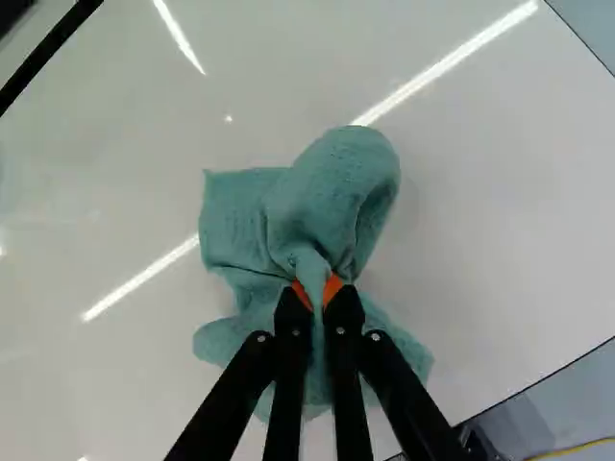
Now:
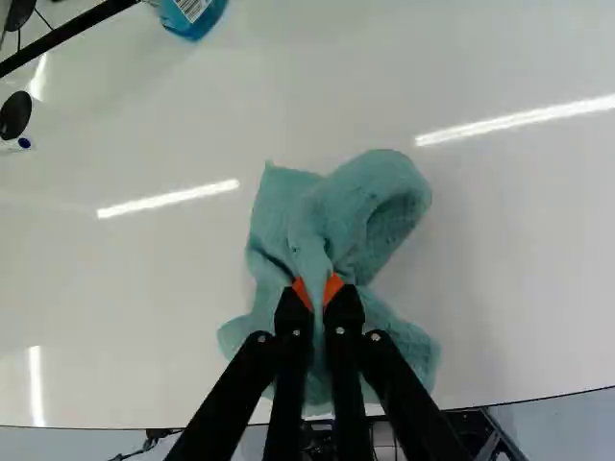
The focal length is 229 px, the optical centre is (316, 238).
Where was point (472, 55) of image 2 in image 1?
[193, 149]
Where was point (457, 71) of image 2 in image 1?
[186, 170]
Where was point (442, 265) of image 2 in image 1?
hidden
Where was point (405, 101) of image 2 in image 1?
[155, 216]
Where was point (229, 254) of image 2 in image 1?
[75, 408]
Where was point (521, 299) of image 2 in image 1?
hidden
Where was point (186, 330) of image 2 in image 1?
out of view
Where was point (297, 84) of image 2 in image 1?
[69, 231]
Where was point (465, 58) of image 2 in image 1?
[188, 154]
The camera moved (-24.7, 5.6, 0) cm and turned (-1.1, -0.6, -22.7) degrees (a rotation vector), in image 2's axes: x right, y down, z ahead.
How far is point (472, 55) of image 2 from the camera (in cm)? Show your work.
Same point in image 1: (193, 149)
Lens distortion: small
Without the rotation = (193, 149) rotated by (1.1, 0.6, 22.7) degrees = (240, 104)
Disparity in x = 240 - 472 = -232 px
Pixels from centre = 240 - 316 = -76 px
Depth = (focal length * move right - pixels from centre * move ahead) / disparity = (229 * (-24.7) - (-76) * 0) / (-232) = (-5656.3 - 0) / (-232) = -5656.3 / (-232) = 24.4 cm
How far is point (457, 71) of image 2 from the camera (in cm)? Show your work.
Same point in image 1: (186, 170)
Lens distortion: small
Without the rotation = (186, 170) rotated by (1.1, 0.6, 22.7) degrees = (225, 121)
Disparity in x = 225 - 457 = -232 px
Pixels from centre = 225 - 316 = -91 px
Depth = (focal length * move right - pixels from centre * move ahead) / disparity = (229 * (-24.7) - (-91) * 0) / (-232) = (-5656.3 - 0) / (-232) = -5656.3 / (-232) = 24.4 cm
